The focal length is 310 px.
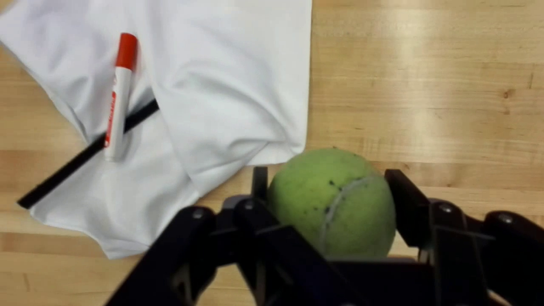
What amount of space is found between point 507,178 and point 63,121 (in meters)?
0.495

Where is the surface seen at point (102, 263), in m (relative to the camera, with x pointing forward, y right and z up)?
(0.380, -0.207, -0.134)

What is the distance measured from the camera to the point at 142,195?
1.135ft

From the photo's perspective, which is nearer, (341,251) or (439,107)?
(341,251)

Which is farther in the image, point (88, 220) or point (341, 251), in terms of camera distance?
point (88, 220)

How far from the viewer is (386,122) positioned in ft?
1.102

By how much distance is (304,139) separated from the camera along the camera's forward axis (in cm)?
31.6

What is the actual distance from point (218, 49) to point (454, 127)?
26.2 cm

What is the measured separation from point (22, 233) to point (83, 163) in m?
0.142

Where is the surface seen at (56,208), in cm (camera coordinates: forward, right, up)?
(32.5, -22.5, -5.8)

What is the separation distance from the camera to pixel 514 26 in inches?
12.36

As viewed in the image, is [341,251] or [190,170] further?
[190,170]

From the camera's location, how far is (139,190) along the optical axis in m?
0.346

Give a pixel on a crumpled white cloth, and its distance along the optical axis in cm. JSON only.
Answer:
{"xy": [225, 93], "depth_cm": 31.9}

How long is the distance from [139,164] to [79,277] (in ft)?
0.563

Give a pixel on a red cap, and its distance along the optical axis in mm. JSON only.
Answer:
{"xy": [126, 52], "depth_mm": 333}

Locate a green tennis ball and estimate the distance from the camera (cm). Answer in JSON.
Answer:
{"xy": [335, 204], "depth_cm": 13.4}

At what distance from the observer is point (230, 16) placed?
1.086ft

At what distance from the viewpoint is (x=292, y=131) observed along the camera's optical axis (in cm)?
31.6

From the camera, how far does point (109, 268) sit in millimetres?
380
